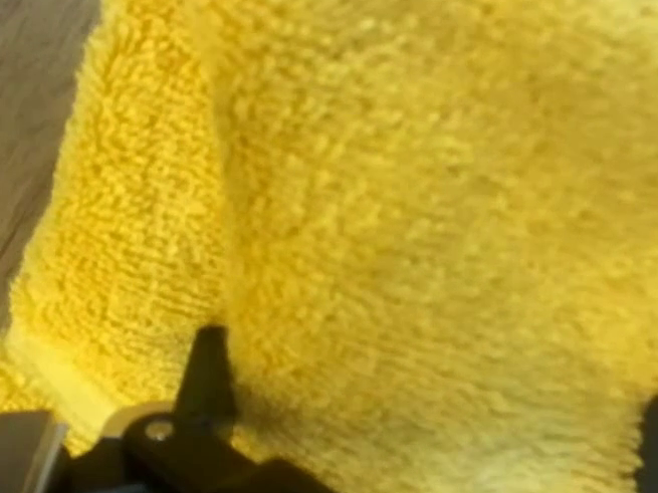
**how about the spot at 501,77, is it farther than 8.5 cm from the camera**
Yes.

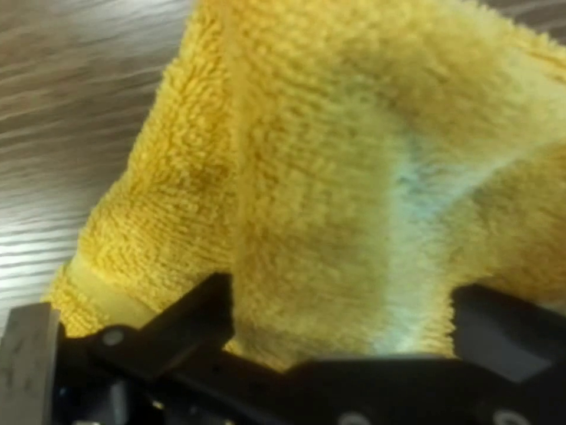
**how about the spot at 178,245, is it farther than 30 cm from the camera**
No.

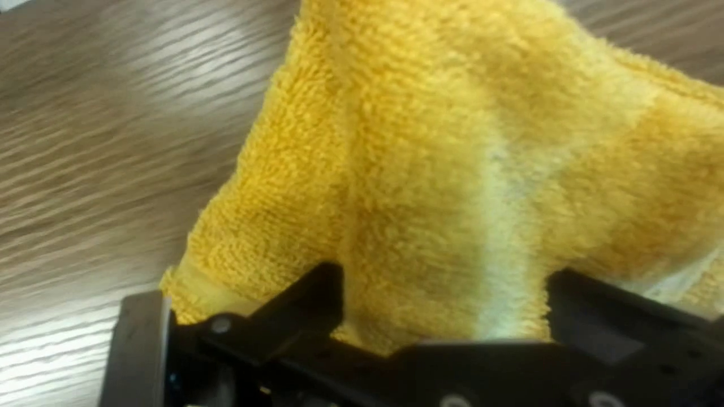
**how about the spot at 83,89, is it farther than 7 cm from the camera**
Yes.

